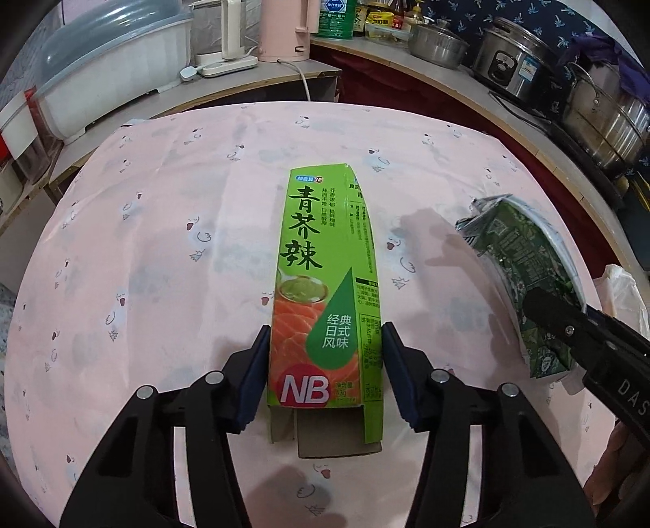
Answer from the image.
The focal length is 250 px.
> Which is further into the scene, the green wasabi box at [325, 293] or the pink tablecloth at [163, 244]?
The pink tablecloth
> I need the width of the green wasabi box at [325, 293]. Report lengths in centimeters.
5.1 centimeters
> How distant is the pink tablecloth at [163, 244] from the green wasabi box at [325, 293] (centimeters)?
12.7 centimeters
